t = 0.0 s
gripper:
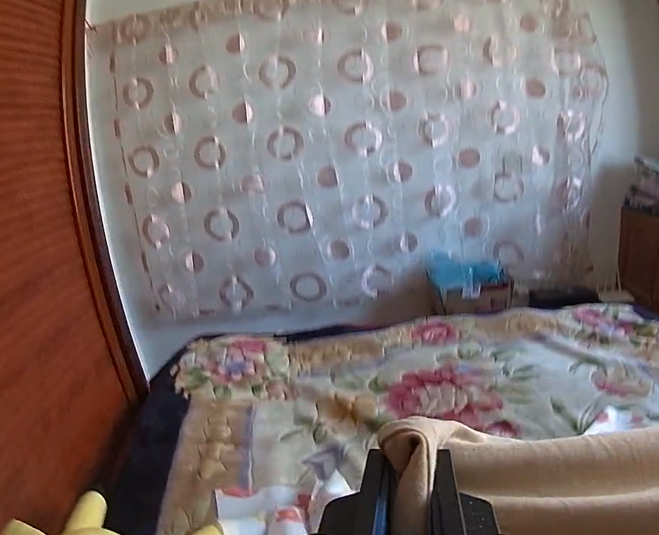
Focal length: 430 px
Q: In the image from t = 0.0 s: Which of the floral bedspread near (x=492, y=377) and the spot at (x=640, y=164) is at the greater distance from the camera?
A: The spot at (x=640, y=164)
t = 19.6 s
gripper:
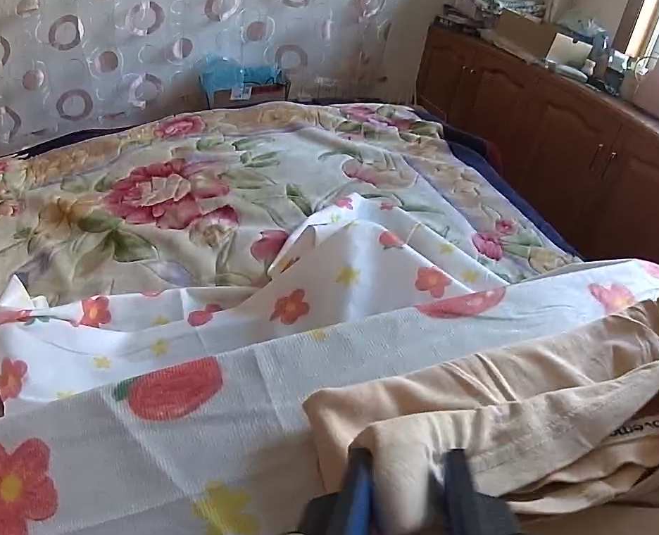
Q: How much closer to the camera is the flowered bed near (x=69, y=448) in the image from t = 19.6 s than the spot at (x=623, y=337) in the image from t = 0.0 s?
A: 0.87 m
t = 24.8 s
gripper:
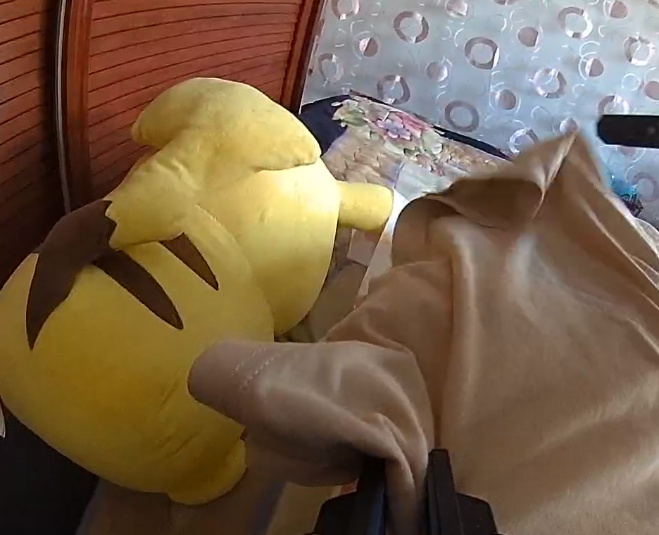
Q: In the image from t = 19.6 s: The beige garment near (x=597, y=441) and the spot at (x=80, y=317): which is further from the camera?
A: The spot at (x=80, y=317)
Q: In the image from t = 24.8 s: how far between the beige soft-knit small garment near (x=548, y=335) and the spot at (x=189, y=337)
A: 0.23 m
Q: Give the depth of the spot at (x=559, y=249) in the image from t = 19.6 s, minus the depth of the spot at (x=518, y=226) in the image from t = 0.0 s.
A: -1.04 m
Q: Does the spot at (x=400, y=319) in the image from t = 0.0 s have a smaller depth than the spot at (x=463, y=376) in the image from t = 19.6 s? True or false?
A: False
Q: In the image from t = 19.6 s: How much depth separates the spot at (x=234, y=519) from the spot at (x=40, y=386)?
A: 0.25 m
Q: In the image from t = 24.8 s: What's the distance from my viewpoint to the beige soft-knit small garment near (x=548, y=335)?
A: 0.15 m
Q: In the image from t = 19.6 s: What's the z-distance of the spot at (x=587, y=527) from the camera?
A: 0.12 m
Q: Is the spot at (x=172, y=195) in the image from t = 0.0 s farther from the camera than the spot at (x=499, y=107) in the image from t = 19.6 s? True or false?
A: True
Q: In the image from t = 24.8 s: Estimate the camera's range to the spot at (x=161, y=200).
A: 0.29 m
